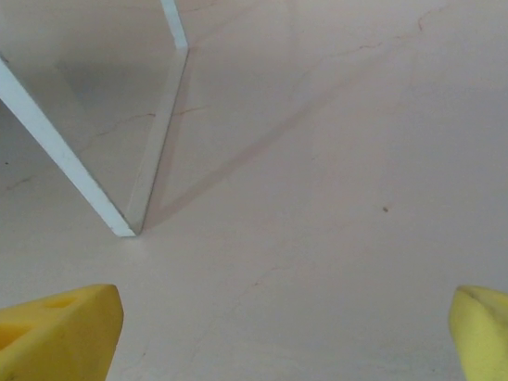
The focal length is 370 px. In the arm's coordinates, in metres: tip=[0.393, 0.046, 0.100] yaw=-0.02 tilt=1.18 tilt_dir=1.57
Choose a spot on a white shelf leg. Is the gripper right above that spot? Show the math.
White shelf leg: pixel (1, 79)
Spot straight below the gripper: (295, 378)
Error right in the picture ≈ -0.095 m
Error up in the picture ≈ 0.069 m
Picture right, in the arm's axes = (cos(yaw), sin(yaw)) = (cos(-0.02), sin(-0.02)) = (1.000, -0.020)
Picture up, in the arm's axes = (-sin(yaw), cos(yaw)) = (0.020, 1.000)
Move = error right · picture right + error up · picture up = -0.095 · (1.000, -0.020) + 0.069 · (0.020, 1.000) = (-0.094, 0.071) m
Target = tip + move = (0.393, 0.046) + (-0.094, 0.071) = (0.299, 0.117) m
Length of the move = √((-0.094)² + 0.071²) = 0.118 m
Lined up (within 0.02 m)? 0.118 ≥ 0.02, so no
